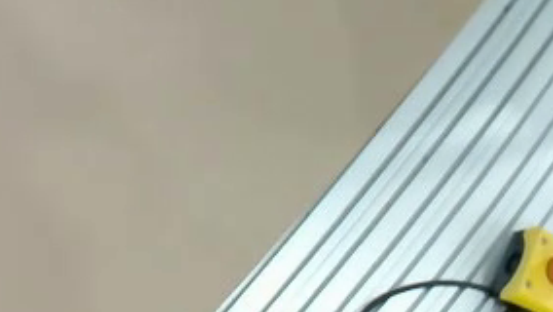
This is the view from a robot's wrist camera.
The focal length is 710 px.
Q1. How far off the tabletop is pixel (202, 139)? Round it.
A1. About 0 cm

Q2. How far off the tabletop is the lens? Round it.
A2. About 56 cm

